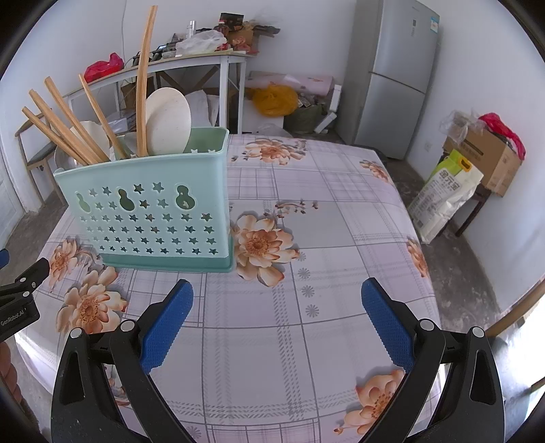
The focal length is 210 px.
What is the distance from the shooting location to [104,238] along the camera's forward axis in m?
0.175

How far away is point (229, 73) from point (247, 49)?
0.266 metres

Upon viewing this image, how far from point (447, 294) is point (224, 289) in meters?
1.167

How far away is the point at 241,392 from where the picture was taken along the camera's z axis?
13.7 cm

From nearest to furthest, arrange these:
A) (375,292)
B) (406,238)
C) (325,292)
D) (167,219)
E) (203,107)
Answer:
(375,292) → (167,219) → (325,292) → (406,238) → (203,107)

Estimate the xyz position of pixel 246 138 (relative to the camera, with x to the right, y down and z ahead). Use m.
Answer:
(-0.086, -0.230, 0.513)

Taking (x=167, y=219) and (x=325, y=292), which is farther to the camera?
(x=325, y=292)

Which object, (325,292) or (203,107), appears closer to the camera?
(325,292)

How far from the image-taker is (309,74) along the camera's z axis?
1.665 m

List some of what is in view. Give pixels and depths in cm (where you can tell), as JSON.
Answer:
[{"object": "cardboard box", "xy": [491, 157]}, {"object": "sack", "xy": [443, 201], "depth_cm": 87.4}, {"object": "grey fridge", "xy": [395, 72], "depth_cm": 115.3}, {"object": "floral tablecloth", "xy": [327, 218], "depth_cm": 32.3}, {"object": "mint-green plastic utensil holder", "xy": [150, 218], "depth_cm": 16.6}]

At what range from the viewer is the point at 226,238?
0.201 metres

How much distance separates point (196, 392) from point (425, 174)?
6.795ft

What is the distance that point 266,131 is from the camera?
1573mm

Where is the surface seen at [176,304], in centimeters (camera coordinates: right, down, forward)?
(-4.7, 3.5, 8.1)

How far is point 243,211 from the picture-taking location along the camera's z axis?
0.310 m

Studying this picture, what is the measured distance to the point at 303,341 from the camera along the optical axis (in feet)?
0.593

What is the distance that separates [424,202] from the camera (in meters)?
1.018

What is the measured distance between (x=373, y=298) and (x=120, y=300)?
24.9 centimetres
